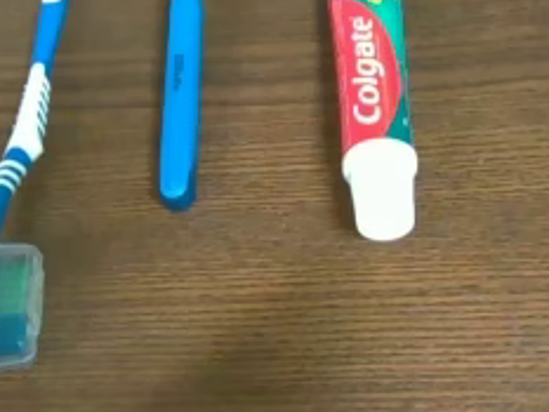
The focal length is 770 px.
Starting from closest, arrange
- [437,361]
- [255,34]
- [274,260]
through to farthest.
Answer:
1. [437,361]
2. [274,260]
3. [255,34]

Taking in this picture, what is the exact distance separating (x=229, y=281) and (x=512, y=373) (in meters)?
0.08

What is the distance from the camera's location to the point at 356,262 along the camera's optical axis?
0.734 ft

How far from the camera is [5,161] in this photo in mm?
242

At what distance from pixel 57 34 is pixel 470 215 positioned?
0.16 meters

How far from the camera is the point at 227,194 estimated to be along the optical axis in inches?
9.49

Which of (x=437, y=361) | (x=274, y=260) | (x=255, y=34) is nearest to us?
(x=437, y=361)

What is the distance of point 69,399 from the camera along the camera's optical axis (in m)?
0.21

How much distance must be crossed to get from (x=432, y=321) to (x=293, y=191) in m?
0.06

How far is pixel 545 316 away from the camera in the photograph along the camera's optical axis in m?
0.21

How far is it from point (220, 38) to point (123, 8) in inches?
1.73

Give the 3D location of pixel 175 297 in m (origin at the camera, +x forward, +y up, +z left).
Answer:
(0.224, -0.026, 0.029)

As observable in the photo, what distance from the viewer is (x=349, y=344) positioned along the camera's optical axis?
8.31 inches

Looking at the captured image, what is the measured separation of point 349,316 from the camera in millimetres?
216

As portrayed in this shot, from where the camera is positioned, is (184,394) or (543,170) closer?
(184,394)

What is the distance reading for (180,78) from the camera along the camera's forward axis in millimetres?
251

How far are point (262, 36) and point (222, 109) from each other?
0.04 m

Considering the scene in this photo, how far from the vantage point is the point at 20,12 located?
0.30m

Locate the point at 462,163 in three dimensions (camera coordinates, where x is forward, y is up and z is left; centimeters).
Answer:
(23.8, 1.3, -5.8)

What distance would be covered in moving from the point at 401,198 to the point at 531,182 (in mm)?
45

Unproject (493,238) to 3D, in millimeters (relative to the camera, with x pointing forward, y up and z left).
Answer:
(223, -9, -63)

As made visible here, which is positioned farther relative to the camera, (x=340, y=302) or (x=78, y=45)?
(x=78, y=45)

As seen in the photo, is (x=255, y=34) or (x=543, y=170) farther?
(x=255, y=34)
